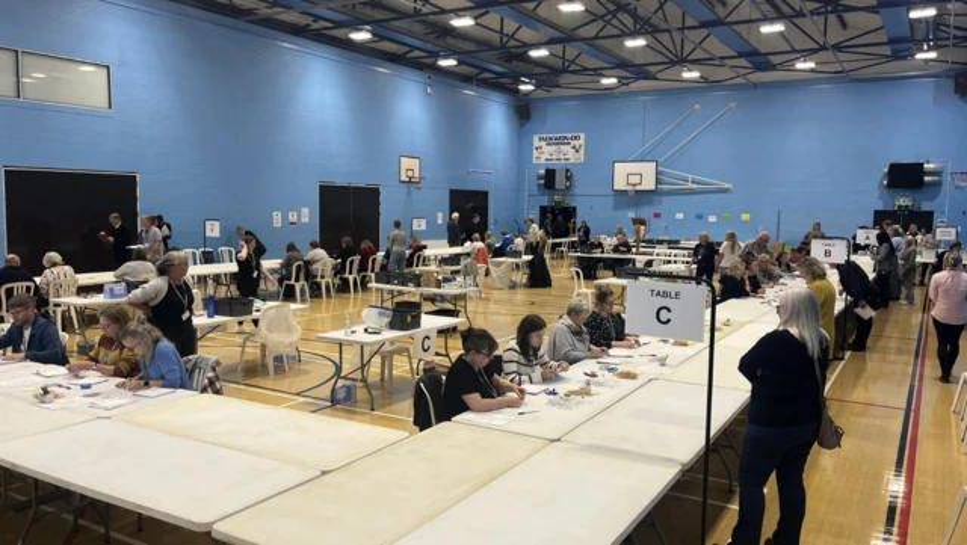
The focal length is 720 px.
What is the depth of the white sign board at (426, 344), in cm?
689.1
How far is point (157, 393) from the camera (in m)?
4.361
